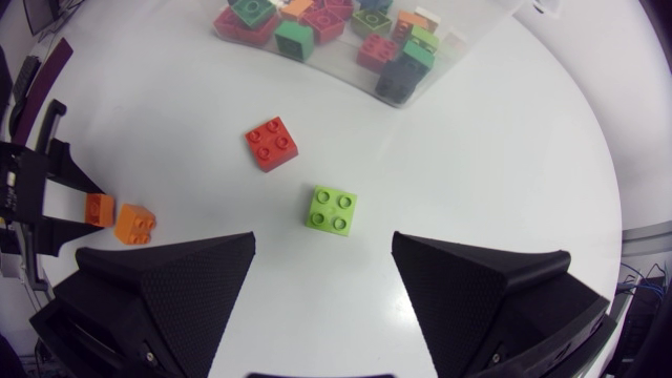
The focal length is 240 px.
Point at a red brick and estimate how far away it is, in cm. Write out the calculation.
Location: (272, 142)
Edge pixels: (252, 155), (289, 134)
Span in pixels = sqrt((289 - 252)^2 + (155 - 134)^2) = 43 px
Actual span: about 3.3 cm
Depth = focal length * actual span / span in pixels = 240 * 3.3 / 43 = 18.4 cm
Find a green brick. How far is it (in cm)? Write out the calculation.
Location: (333, 210)
Edge pixels: (310, 205), (352, 215)
Span in pixels = sqrt((352 - 310)^2 + (215 - 205)^2) = 43 px
Actual span: about 3.1 cm
Depth = focal length * actual span / span in pixels = 240 * 3.1 / 43 = 17.3 cm
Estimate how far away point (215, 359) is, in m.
0.15
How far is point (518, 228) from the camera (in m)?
0.20
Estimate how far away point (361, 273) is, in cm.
18.0
